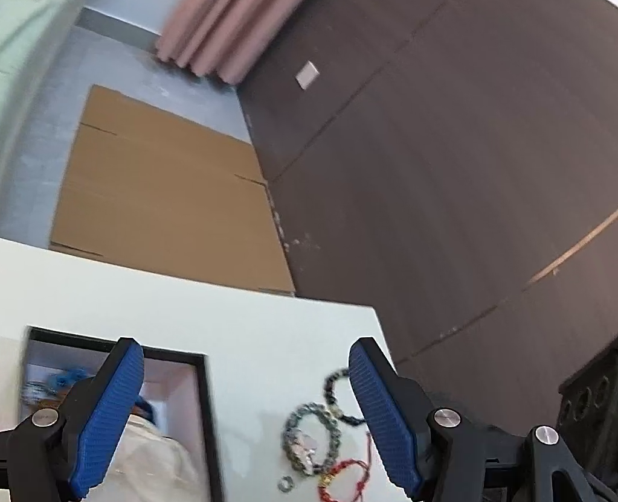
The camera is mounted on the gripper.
Of the spot at pixel (180, 119) and the spot at pixel (317, 283), the one nearer the lens is the spot at pixel (317, 283).
The z-distance from the camera to the spot at pixel (270, 148) is 133.6 cm.
In this image, the depth of the spot at pixel (34, 256) is roughly 20.6 cm.
Depth-wise, the spot at pixel (241, 264) exceeds the spot at pixel (475, 170) by 25.0 cm.
The range from the camera to the spot at pixel (19, 279) is 19.0 cm.
